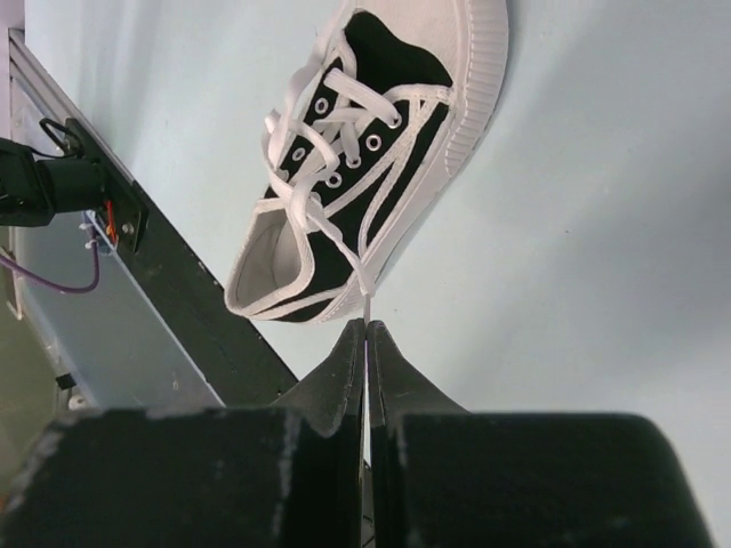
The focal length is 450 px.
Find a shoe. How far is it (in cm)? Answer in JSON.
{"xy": [394, 117], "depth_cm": 23.2}
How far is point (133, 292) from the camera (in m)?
0.574
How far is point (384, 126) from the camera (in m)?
0.236
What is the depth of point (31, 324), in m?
0.930
